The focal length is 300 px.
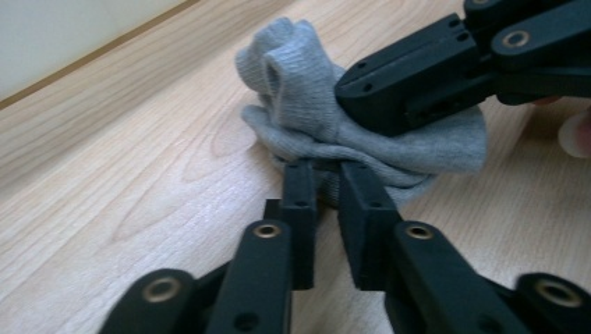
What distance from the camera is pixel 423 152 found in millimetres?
93

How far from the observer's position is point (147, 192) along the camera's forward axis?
0.371 feet

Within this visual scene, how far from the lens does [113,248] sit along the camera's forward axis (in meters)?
0.10

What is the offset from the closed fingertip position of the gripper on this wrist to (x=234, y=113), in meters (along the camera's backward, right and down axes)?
(-0.021, -0.037, -0.031)

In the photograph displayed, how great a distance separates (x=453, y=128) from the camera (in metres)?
0.09

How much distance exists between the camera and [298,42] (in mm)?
85

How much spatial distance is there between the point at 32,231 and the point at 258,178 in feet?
0.26

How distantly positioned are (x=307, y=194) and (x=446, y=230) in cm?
6.6

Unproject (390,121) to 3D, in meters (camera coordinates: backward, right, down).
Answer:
(-0.092, 0.029, -0.014)

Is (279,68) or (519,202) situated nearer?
(279,68)

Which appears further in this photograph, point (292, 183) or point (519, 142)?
point (519, 142)

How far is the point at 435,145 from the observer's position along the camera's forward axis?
92 millimetres

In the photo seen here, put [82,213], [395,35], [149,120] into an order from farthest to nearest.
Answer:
[395,35]
[149,120]
[82,213]

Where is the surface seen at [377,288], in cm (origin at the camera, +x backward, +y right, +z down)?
(-7.4, 2.0, 3.0)

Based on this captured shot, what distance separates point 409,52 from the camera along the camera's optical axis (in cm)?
8.7

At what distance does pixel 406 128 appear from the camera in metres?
0.09

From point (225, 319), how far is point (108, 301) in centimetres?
7.1

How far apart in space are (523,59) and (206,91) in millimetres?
118

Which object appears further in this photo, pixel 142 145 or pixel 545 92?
pixel 142 145

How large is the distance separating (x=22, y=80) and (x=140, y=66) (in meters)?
0.05

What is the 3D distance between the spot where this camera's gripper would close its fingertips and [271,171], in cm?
2.1

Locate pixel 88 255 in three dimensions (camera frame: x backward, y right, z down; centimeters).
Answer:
(-10.1, -7.0, 3.0)

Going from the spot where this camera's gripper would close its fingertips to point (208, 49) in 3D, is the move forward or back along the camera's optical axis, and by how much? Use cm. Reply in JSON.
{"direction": "forward", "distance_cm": 4.1}

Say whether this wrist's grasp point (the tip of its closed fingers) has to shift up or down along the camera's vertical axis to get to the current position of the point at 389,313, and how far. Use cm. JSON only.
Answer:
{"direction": "down", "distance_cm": 2.7}

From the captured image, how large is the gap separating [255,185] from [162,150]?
0.04 m

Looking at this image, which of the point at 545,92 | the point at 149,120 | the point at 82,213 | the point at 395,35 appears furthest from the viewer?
the point at 395,35

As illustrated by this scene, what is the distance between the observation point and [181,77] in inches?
5.68
